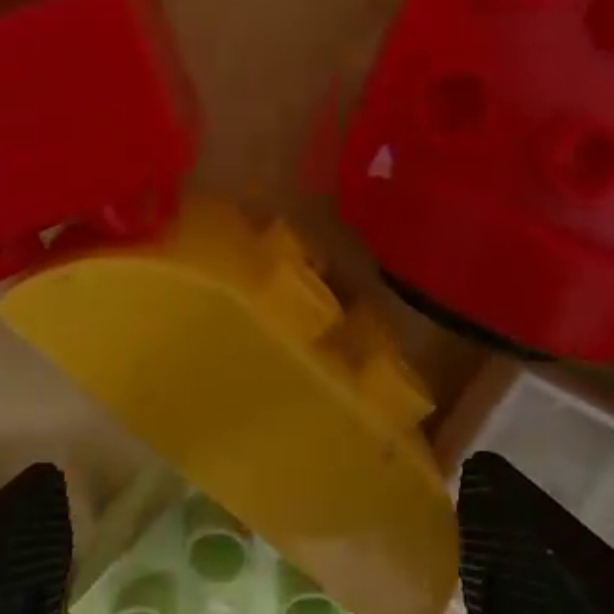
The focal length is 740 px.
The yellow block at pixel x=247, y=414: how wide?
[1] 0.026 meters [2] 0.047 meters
1

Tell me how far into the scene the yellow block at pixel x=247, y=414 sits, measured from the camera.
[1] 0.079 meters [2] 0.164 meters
1

